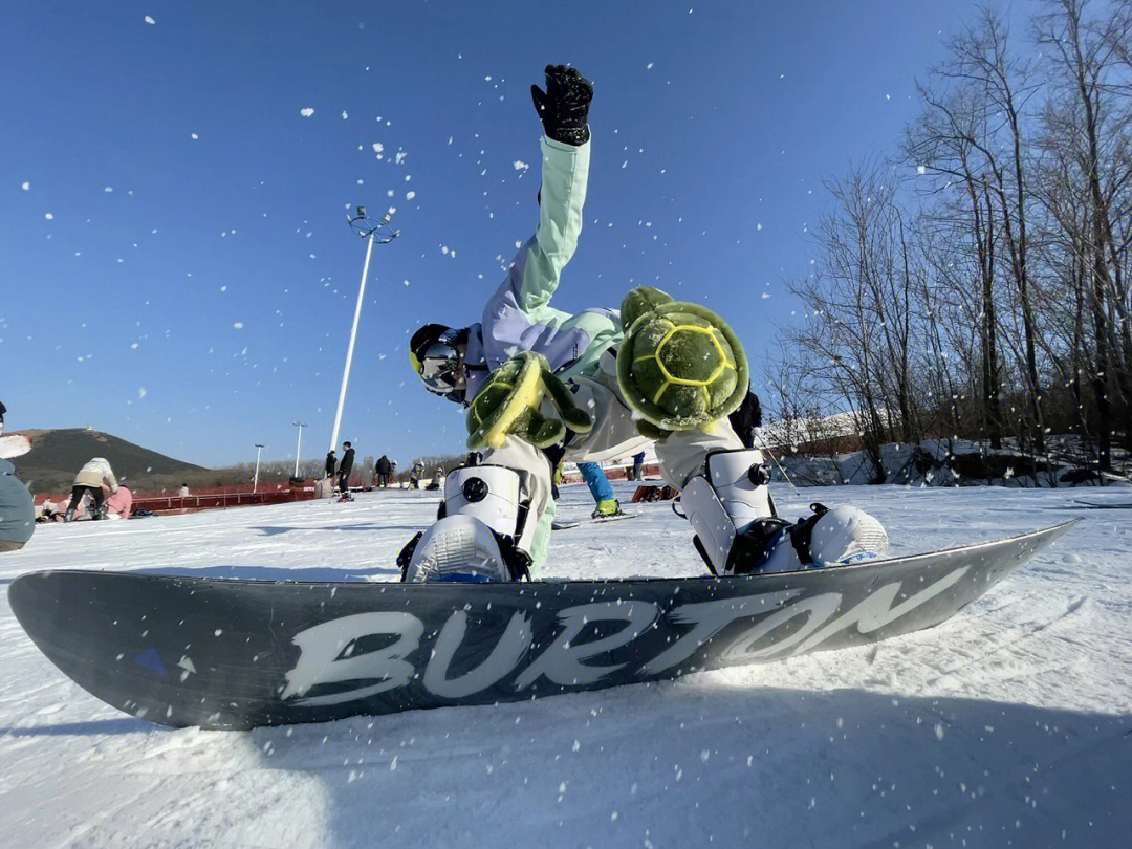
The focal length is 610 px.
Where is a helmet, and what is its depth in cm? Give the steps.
Location: (436, 356)
Edge pixels: (430, 324), (441, 394)
Size in the image = √((441 - 430)² + (394 - 324)²) = 71 px
Real size ≈ 21.3 cm
Distance = focal length · real size / size in the image = 610 · 21.3 / 71 = 183.0 cm
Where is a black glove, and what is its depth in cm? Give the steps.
Location: (564, 104)
Edge pixels: (558, 65), (569, 144)
Size in the image = √((569 - 558)² + (144 - 65)²) = 80 px
Real size ≈ 17.8 cm
Distance = focal length · real size / size in the image = 610 · 17.8 / 80 = 135.7 cm
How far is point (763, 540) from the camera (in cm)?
115.8
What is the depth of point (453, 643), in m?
0.809
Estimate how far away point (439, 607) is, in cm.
77.8
